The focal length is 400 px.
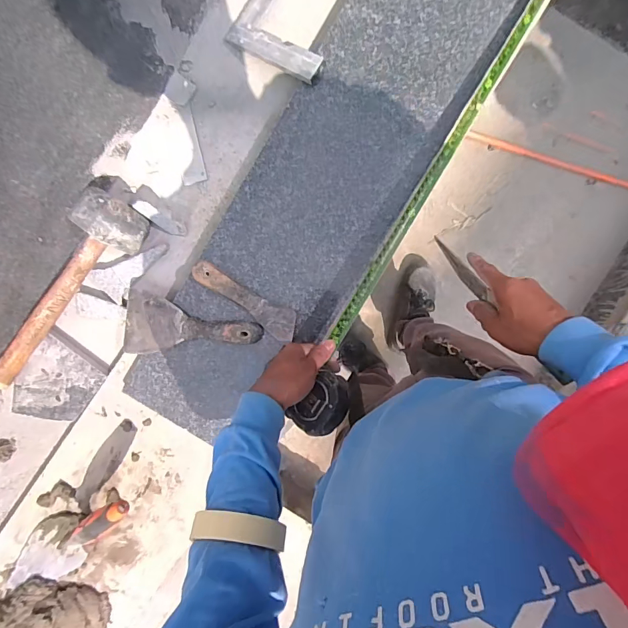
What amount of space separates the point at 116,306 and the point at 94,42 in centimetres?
33.4

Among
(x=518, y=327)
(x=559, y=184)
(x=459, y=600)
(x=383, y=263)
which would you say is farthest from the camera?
(x=559, y=184)

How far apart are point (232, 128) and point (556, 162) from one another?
1.14m

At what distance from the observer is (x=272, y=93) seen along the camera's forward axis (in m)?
0.62

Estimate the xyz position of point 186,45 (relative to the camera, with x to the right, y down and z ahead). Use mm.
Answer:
(-190, -395, 600)

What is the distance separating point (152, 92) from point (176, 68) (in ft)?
0.20

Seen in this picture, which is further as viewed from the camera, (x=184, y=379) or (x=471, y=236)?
(x=471, y=236)

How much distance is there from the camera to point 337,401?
48.4 cm

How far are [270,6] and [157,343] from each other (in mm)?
527

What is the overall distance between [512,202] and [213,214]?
1.09 m

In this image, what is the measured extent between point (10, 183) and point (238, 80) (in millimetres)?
351

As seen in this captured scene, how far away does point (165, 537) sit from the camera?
24.01 inches

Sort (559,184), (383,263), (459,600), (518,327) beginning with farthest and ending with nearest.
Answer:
(559,184)
(383,263)
(518,327)
(459,600)

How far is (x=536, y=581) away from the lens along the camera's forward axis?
165 mm

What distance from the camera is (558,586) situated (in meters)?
0.16

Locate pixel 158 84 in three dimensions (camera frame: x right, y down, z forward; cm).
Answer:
(-22.7, -33.4, 58.8)

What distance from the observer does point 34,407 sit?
0.59 m

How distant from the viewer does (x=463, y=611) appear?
166 millimetres

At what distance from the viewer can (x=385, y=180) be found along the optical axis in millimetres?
580

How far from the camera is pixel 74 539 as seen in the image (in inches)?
20.85

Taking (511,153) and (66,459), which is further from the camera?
(511,153)

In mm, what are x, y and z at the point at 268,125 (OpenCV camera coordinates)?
(-71, -288, 620)
